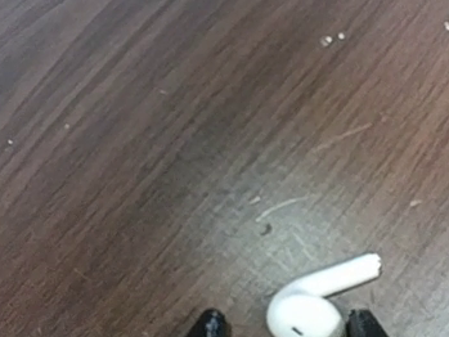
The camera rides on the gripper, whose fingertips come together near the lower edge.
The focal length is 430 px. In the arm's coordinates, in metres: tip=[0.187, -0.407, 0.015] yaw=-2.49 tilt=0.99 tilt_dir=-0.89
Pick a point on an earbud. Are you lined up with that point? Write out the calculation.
Earbud: pixel (304, 323)
Spot straight below the gripper: (287, 330)
Error right in the picture ≈ 0.003 m
Error up in the picture ≈ 0.001 m
Picture right, in the arm's axes = (cos(yaw), sin(yaw)) = (cos(-2.49), sin(-2.49)) = (-0.795, -0.606)
Picture up, in the arm's axes = (-sin(yaw), cos(yaw)) = (0.606, -0.795)
Move = error right × picture right + error up × picture up = 0.003 × (-0.795, -0.606) + 0.001 × (0.606, -0.795) = (-0.002, -0.003) m
Target = tip + move = (0.187, -0.407) + (-0.002, -0.003) = (0.185, -0.410) m
Length of the move = √((-0.002)² + (-0.003)²) = 0.004 m
Lined up (within 0.02 m)? 0.004 < 0.02, so yes
